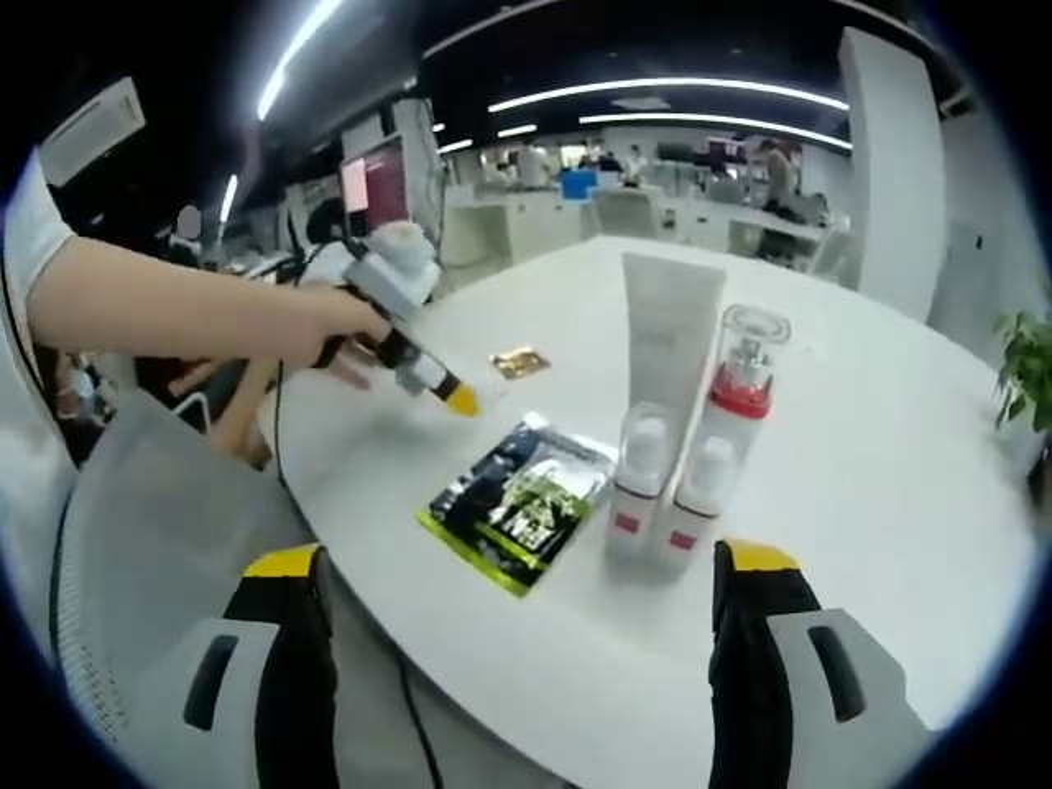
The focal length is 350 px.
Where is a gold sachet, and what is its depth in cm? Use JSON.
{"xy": [518, 362], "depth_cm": 47.0}
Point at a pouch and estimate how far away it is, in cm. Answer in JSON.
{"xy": [513, 502], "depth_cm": 28.0}
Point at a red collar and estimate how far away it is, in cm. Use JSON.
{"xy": [735, 393], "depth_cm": 16.2}
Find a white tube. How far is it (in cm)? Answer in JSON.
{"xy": [666, 354], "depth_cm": 19.2}
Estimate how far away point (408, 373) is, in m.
0.299
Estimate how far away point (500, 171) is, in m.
4.217
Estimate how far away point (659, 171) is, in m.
3.914
